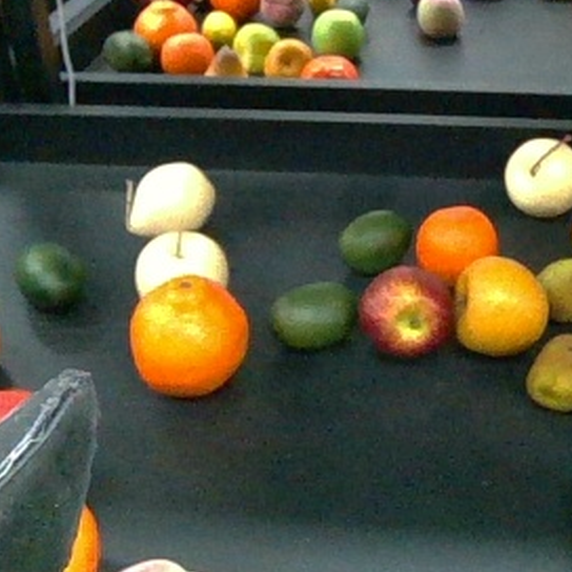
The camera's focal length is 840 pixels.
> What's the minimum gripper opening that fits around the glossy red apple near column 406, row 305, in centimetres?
Around 8.4 cm, I'd say.
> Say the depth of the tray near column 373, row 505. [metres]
Approximately 0.615 m.
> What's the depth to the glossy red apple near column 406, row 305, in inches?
It's roughly 28.8 in from the lens.
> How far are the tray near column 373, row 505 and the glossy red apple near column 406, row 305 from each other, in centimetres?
Roughly 18.0 cm.
